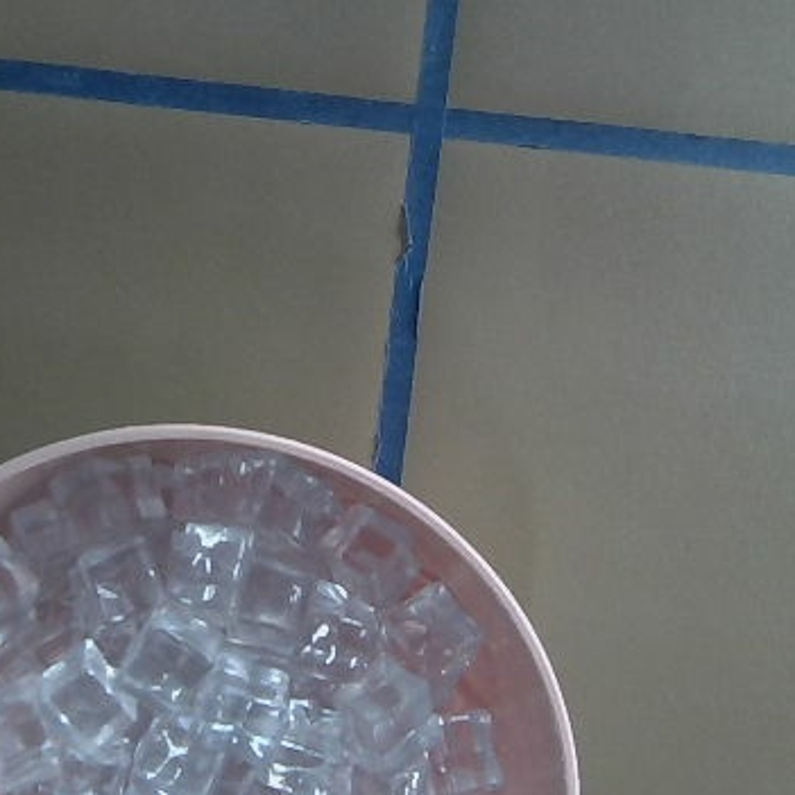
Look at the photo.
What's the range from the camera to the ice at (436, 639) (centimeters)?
30.3 cm.
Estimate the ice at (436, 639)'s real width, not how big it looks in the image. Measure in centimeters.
2.2 cm.
